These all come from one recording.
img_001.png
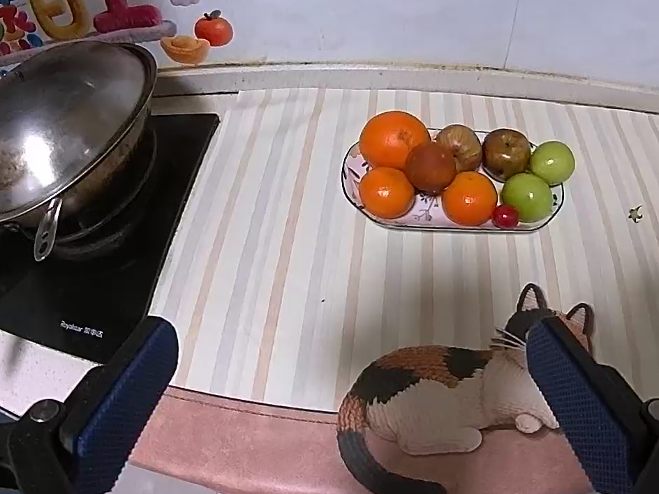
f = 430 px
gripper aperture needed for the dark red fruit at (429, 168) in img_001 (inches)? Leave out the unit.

2.2

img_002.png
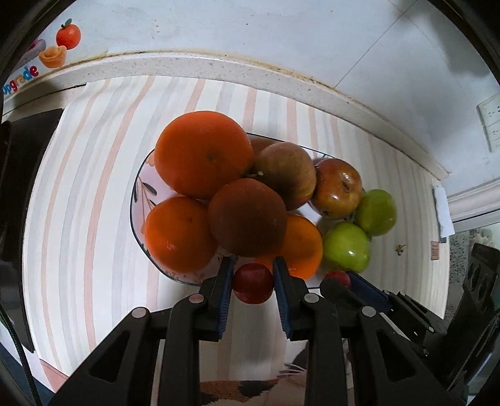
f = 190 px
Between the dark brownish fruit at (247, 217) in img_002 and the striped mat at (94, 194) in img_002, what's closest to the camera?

dark brownish fruit

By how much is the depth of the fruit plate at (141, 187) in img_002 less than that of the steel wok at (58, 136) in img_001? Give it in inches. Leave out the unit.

8.5

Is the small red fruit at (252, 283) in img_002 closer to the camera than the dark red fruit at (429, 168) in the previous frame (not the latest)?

yes

